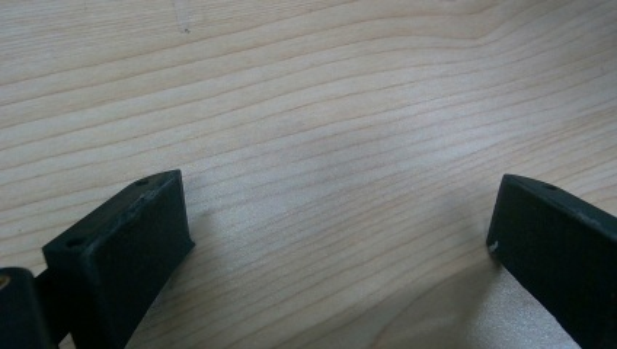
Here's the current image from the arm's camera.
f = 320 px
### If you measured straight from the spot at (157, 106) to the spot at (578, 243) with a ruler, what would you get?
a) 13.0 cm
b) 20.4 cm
a

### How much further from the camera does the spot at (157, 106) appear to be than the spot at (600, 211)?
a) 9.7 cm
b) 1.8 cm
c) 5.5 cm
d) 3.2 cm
c

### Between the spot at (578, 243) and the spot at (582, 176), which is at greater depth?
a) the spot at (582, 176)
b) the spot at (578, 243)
a

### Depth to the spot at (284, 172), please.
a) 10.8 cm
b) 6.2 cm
a

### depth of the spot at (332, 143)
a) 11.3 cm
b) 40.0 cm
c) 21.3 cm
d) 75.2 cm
a

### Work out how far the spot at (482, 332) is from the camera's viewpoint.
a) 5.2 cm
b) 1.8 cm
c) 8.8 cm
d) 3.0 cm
c

